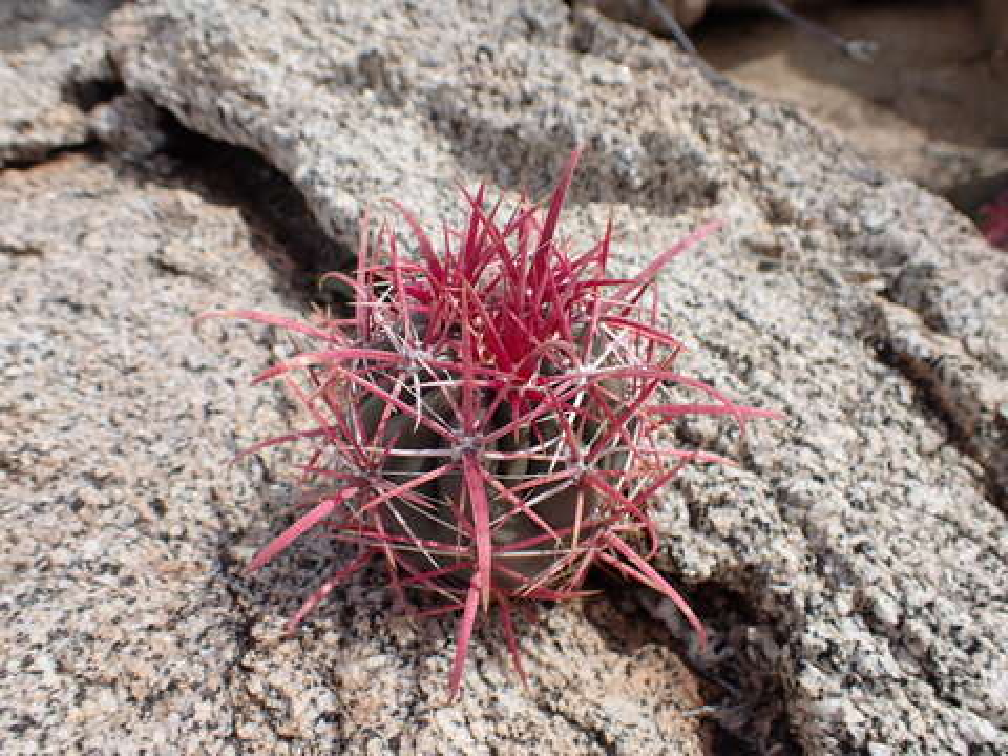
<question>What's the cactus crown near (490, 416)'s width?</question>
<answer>It's about 14.0 centimetres across.</answer>
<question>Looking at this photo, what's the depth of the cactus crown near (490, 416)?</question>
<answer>Roughly 27.1 centimetres.</answer>
